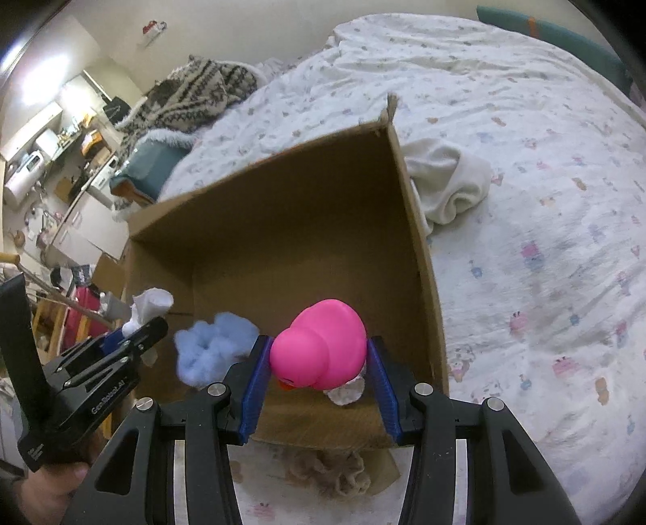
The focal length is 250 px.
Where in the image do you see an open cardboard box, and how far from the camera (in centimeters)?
[283,210], 22.4 centimeters

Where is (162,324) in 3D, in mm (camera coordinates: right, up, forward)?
(-138, -38, 183)

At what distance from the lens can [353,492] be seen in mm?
126

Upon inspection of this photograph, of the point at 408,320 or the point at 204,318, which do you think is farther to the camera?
the point at 204,318

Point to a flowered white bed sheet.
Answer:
(545, 202)

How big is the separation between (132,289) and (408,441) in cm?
28.3

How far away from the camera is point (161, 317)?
183 mm

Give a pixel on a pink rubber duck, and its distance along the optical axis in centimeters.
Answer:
(321, 347), 10.3 centimeters

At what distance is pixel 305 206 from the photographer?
0.723ft

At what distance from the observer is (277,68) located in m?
0.824

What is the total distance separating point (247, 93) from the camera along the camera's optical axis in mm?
740

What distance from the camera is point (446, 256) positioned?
0.222 m

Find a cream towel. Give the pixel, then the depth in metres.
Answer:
(448, 182), 0.201 metres

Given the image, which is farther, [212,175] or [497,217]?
[212,175]

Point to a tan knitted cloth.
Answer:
(331, 473)

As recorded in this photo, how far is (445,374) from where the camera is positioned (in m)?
0.102

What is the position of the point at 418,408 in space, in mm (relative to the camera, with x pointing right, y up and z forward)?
(32, -42, 69)

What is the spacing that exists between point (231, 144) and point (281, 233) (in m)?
0.469

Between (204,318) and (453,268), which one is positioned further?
(204,318)

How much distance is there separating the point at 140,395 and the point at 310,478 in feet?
0.630

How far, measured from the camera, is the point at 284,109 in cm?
60.9

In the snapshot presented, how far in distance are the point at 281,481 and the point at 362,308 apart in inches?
7.47
